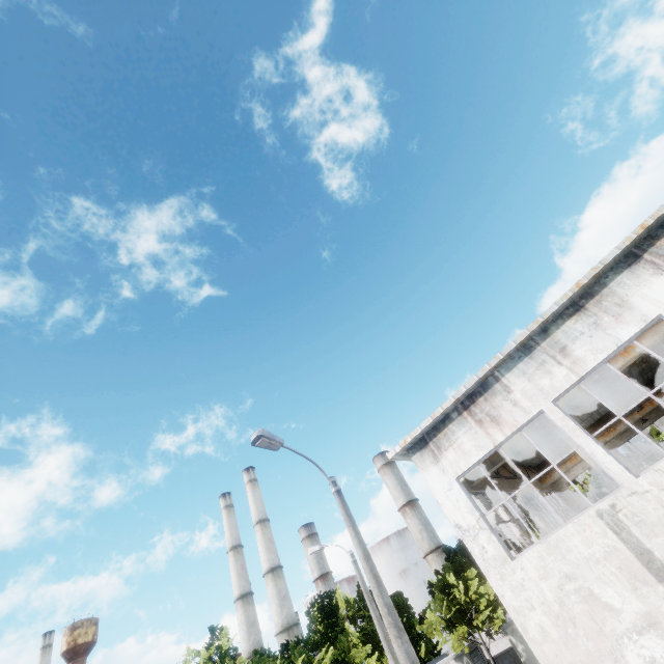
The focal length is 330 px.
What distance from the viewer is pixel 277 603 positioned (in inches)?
1574

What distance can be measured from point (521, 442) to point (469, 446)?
307 cm

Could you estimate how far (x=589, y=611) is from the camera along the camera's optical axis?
27.6 ft

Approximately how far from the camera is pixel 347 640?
813 inches

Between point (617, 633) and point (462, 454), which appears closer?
point (617, 633)

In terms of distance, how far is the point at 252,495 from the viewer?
4956 cm

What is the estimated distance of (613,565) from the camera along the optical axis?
27.5 feet

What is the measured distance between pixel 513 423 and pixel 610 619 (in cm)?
498

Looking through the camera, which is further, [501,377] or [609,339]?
[501,377]

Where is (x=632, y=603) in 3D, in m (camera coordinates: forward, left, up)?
(7.98, -7.22, -6.52)

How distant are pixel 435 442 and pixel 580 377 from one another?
5188 mm

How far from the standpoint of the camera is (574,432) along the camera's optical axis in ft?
32.0

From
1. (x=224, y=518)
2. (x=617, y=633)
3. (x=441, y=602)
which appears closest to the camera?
(x=617, y=633)

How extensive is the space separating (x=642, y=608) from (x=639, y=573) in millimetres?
726

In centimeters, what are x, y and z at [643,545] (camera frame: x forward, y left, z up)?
(815, -765, -523)

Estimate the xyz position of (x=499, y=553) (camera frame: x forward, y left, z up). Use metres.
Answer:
(10.05, -5.07, -6.71)

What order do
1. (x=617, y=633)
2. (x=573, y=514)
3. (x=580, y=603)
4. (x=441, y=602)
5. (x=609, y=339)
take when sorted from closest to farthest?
1. (x=617, y=633)
2. (x=580, y=603)
3. (x=609, y=339)
4. (x=573, y=514)
5. (x=441, y=602)

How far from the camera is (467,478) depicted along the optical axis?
14008 mm

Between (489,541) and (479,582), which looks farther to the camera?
(479,582)

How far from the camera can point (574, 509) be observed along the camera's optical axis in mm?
22859

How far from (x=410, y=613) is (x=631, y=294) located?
4510 centimetres

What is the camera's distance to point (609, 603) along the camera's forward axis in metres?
8.23

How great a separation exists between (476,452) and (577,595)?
4.11 meters
